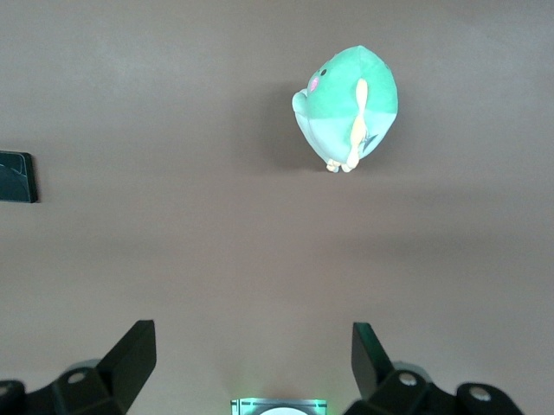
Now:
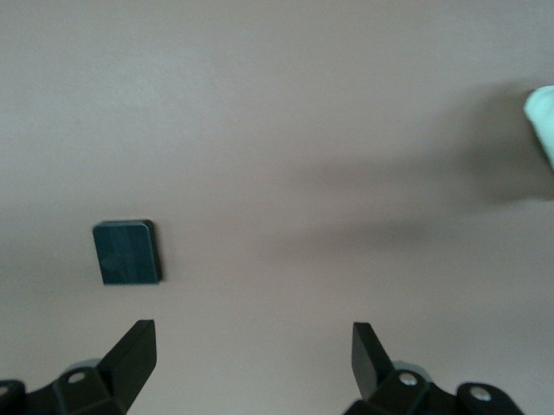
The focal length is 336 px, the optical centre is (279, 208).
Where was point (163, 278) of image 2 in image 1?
[37, 199]
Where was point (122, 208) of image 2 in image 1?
[7, 141]
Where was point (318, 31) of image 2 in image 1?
[153, 30]
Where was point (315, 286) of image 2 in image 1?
[150, 218]
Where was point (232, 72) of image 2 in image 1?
[91, 50]
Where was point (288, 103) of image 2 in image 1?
[131, 78]
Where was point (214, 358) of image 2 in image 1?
[75, 267]
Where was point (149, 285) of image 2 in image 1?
[25, 203]
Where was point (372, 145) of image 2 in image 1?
[190, 116]
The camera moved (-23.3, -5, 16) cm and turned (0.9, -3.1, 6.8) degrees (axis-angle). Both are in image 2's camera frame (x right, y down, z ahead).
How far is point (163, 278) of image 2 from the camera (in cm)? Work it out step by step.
Match in image 1: (37, 199)
Lens distortion: small
Corrected for the turn = (37, 199) rotated by (-0.9, 3.1, -6.8) degrees = (64, 231)
Shift in x = 64 - 163 = -99 px
Pixels from centre = 64 - 279 = -215 px
Depth = (focal length · move right - pixels from centre · move ahead) / shift = (336 · (-23.3) - (-215) · 16) / (-99) = (-7828.8 - (-3440)) / (-99) = -4388.8 / (-99) = 44.3 cm
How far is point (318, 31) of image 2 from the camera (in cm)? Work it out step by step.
Match in image 1: (153, 30)
Lens distortion: small
Corrected for the turn = (153, 30) rotated by (-0.9, 3.1, -6.8) degrees = (155, 55)
Shift in x = 155 - 318 = -163 px
Pixels from centre = 155 - 279 = -124 px
Depth = (focal length · move right - pixels from centre · move ahead) / shift = (336 · (-23.3) - (-124) · 16) / (-163) = (-7828.8 - (-1984)) / (-163) = -5844.8 / (-163) = 35.9 cm
